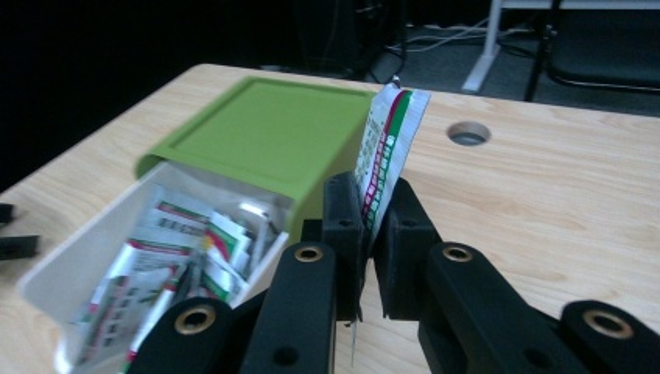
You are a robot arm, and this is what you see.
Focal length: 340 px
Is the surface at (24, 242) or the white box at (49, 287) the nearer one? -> white box at (49, 287)
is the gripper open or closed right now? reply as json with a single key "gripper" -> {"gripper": "closed"}
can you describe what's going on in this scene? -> a black gripper is holding up a thin packet above a light wood table. next to it is a white and green container with more packets inside. the background is dark, with a chair, a table leg and some cables on the floor.
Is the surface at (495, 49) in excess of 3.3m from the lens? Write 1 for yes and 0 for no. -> 0
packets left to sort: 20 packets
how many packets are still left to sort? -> there are 20 packets left to sort.
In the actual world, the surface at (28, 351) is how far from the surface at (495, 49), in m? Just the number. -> 2.043
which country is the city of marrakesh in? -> marrakesh is in morocco.
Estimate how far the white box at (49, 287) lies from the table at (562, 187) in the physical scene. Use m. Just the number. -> 0.426
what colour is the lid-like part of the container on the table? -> it's green.
